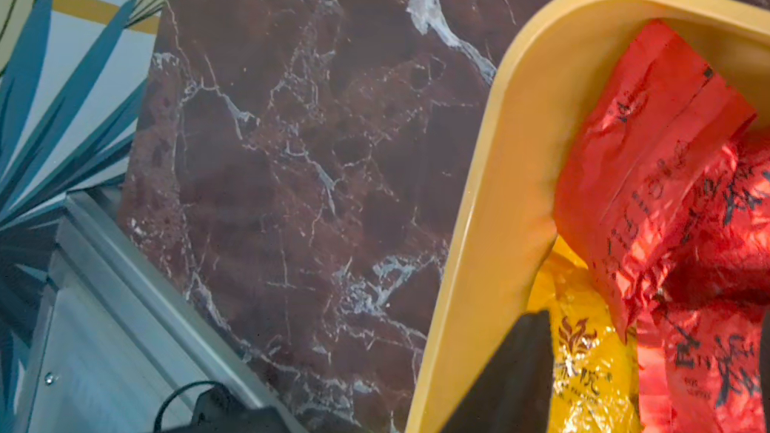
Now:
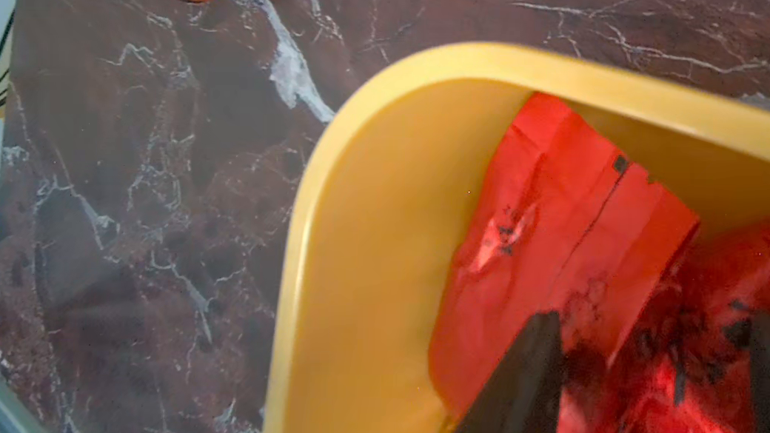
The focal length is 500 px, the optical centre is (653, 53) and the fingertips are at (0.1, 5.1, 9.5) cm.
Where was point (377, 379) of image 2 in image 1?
[519, 212]
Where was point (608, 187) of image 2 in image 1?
[698, 86]
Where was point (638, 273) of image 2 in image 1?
[710, 141]
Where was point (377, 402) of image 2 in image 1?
[513, 224]
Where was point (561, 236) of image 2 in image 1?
[662, 113]
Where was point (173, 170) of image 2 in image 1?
[313, 78]
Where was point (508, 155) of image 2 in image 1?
[629, 59]
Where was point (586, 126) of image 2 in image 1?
[686, 45]
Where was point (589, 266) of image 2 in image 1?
[678, 133]
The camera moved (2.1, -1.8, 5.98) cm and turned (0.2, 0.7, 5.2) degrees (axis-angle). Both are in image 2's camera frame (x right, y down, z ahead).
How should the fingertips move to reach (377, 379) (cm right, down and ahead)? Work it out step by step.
In image 1: (519, 212)
Lens distortion: small
With the camera's turn undone = (519, 212) rotated by (-0.2, -0.7, -5.2) degrees = (527, 226)
Shift in y = 226 - 379 = -153 px
Pixels from centre = 226 - 53 = 173 px
Depth = (focal length × move down - pixels from centre × move ahead) / shift = (500 × (-1.8) - 173 × 5.98) / (-153) = (-900 - 1034.54) / (-153) = -1934.54 / (-153) = 12.6 cm
Right of the camera ≈ -7.0 cm
Down from the camera ≈ 7.7 cm
From the fingertips = (right, down, depth) - fingertips = (-7.0, 7.7, 12.6) - (0.1, 5.1, 9.5) = (-7.1, 2.6, 3.1) cm
If I closed now, would that point be between the fingertips? no
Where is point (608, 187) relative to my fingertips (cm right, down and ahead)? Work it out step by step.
In image 1: (698, 86)
Lens distortion: small
With the camera's turn undone = (698, 86) rotated by (-0.2, -0.7, -5.2) degrees = (695, 84)
Shift in y = 84 - 187 = -103 px
Pixels from centre = 84 - 53 = 31 px
Depth = (focal length × move down - pixels from centre × move ahead) / shift = (500 × (-1.8) - 31 × 5.98) / (-103) = (-900 - 185.38) / (-103) = -1085.38 / (-103) = 10.5 cm
Right of the camera ≈ -0.9 cm
Down from the camera ≈ 2.6 cm
From the fingertips = (right, down, depth) - fingertips = (-0.9, 2.6, 10.5) - (0.1, 5.1, 9.5) = (-1.0, -2.5, 1.0) cm
If I closed now, would that point be between the fingertips? no
